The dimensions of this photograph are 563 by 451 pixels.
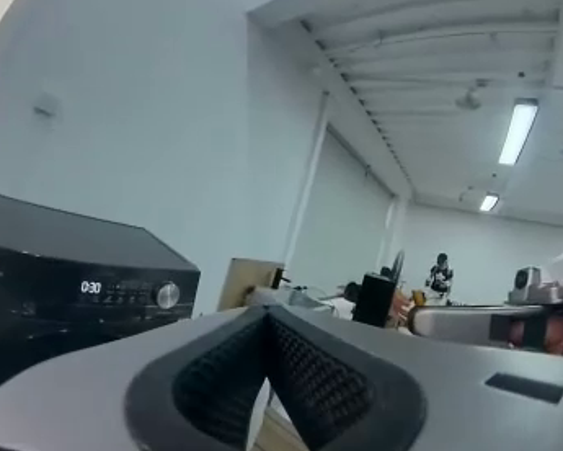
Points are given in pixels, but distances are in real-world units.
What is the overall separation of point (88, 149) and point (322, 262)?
2.841m

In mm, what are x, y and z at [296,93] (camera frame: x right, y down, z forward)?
(141, -1129, 1929)

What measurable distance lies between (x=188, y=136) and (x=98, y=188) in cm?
58.1

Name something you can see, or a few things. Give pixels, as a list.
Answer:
- machine (41, 288)

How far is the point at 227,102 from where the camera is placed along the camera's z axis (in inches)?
56.85

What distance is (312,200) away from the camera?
2.732 meters

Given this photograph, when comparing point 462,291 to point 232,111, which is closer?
point 232,111

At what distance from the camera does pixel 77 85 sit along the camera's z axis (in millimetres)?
795

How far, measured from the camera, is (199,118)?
1332 millimetres

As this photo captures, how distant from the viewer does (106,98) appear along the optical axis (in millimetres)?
915

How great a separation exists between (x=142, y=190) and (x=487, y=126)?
338.5 cm

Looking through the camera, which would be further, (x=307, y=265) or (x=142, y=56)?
(x=307, y=265)

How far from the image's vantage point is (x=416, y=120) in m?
2.637

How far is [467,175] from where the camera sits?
12.141 ft

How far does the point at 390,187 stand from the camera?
4.807 m

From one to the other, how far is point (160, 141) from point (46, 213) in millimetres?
732

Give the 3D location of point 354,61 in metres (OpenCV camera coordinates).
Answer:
(0.716, -1.502, 1.939)

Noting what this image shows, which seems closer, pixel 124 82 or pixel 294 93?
pixel 124 82
